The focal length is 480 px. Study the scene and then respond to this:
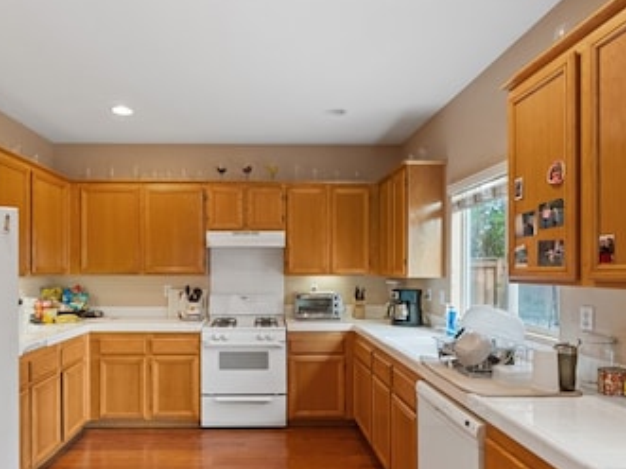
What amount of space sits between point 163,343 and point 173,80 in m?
2.12

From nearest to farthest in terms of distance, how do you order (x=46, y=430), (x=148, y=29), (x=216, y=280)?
(x=148, y=29) → (x=46, y=430) → (x=216, y=280)

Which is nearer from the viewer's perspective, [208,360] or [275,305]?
[208,360]

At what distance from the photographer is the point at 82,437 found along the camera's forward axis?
3.63m

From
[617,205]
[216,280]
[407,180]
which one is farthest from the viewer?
[216,280]

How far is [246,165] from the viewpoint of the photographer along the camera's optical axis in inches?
183

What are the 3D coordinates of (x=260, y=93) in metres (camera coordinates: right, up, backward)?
(-0.38, 0.94, -3.32)

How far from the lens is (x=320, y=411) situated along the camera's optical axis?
3.99 metres

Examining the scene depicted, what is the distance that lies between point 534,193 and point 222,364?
286 centimetres

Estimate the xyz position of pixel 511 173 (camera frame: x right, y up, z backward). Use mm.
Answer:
(813, 244, -2077)

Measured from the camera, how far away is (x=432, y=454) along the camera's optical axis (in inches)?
82.9

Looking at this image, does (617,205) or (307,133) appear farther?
(307,133)

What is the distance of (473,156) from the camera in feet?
10.4

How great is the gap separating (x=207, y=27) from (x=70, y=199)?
2515mm

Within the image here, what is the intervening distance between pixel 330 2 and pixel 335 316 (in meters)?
2.83

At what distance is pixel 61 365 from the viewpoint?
10.8 feet

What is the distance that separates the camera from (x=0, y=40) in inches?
97.7

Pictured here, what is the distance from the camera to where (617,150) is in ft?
4.92

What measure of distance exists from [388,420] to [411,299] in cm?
139

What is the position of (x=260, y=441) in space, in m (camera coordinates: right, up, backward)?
(-0.43, -1.64, -3.64)

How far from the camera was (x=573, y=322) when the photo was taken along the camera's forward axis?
84.4 inches

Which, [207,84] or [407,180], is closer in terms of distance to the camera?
[207,84]

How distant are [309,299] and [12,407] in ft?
8.65
